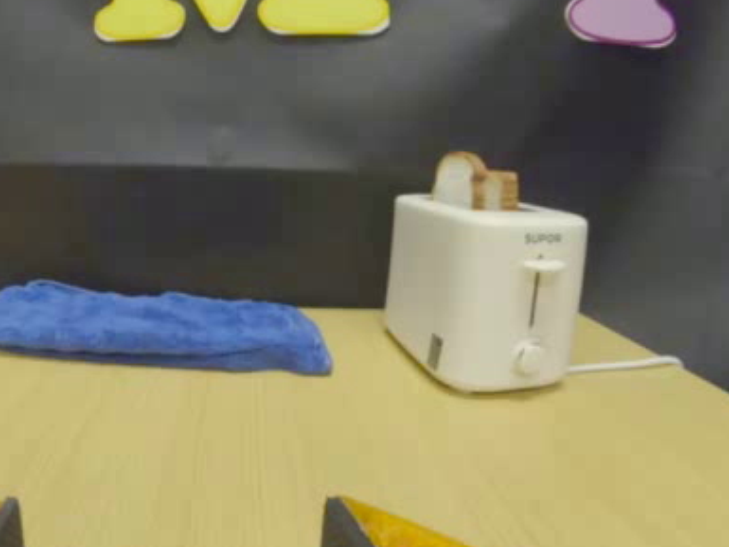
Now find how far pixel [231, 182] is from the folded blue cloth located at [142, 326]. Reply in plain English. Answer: Straight-line distance, the folded blue cloth located at [142, 326] to pixel [231, 182]: 23.0 centimeters.
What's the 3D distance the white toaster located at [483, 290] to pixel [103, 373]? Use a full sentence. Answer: The distance of the white toaster located at [483, 290] from pixel [103, 373] is about 33.1 centimeters.
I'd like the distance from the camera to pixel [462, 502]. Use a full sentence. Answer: As far as I can tell, pixel [462, 502] is 34.1 centimeters from the camera.
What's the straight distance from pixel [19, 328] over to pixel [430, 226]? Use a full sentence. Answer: The straight-line distance between pixel [19, 328] and pixel [430, 226] is 40.2 centimeters.
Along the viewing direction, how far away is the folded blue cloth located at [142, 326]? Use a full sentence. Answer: The photo places the folded blue cloth located at [142, 326] at a depth of 54.3 centimeters.
